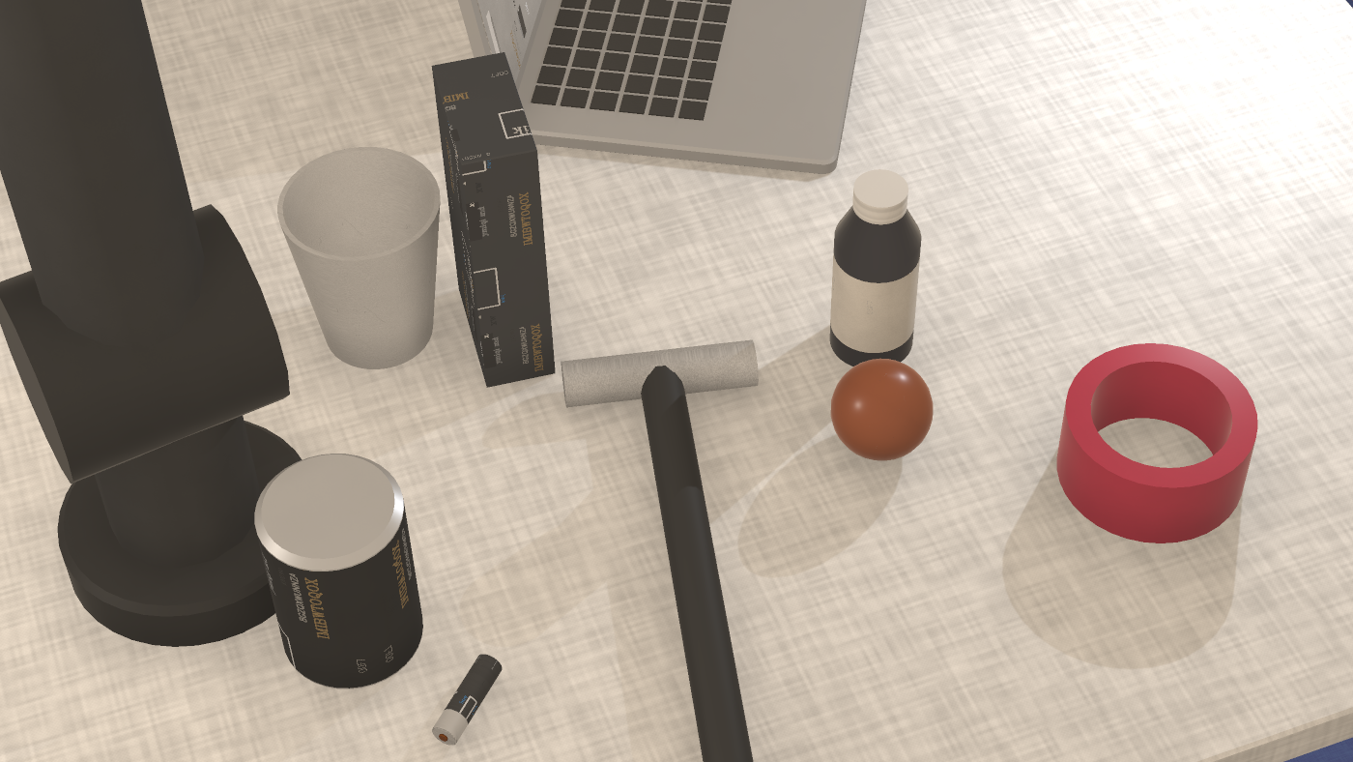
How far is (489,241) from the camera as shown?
1.310m

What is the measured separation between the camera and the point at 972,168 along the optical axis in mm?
1511

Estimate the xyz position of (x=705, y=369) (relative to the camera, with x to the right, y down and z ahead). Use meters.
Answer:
(0.016, -0.006, 1.373)

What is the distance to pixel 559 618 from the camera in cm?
128.8

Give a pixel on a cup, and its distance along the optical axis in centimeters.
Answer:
(364, 220), 141.1 centimeters

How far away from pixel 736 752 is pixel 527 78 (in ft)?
1.747

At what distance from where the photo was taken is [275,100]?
156.4 centimetres

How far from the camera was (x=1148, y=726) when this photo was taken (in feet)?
4.060

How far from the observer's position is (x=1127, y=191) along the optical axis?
4.905 feet

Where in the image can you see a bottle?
(875, 272)

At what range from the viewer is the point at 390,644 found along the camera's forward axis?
1242 millimetres

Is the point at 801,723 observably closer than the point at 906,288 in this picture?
Yes

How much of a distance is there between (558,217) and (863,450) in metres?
0.274

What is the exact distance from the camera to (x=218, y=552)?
1273 mm

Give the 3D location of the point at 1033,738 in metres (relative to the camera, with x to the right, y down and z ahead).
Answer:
(0.182, 0.182, 1.234)

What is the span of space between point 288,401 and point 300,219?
105mm

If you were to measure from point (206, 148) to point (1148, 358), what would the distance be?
1.990 feet

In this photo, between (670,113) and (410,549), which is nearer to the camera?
(410,549)

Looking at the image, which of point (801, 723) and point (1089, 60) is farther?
point (1089, 60)
